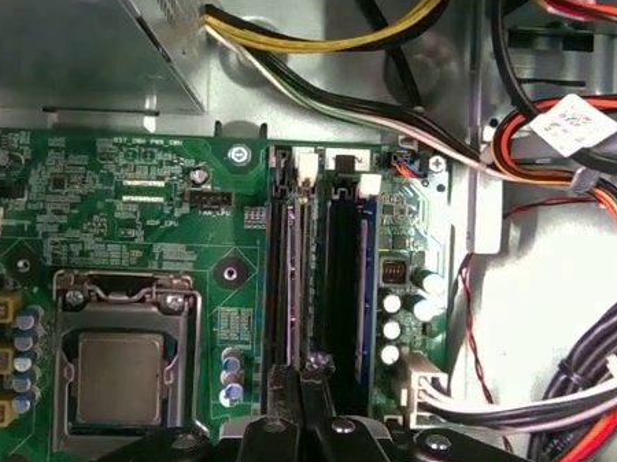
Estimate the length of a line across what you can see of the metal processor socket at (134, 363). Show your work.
Actual size ≈ 5.0 cm
Edge pixels: (56, 363), (198, 364)
Size in the image = √((198 − 56)² + (364 − 363)²) = 142 px
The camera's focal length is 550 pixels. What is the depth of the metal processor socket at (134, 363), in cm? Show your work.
Distance from the camera = focal length × actual size ÷ size in the image = 550 × 5.0 ÷ 142 = 19.4 cm
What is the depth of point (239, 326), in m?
0.198
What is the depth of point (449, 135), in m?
0.192
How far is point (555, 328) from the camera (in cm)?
21.7
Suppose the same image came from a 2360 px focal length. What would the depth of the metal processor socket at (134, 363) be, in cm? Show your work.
Distance from the camera = focal length × actual size ÷ size in the image = 2360 × 5.0 ÷ 142 = 83.1 cm
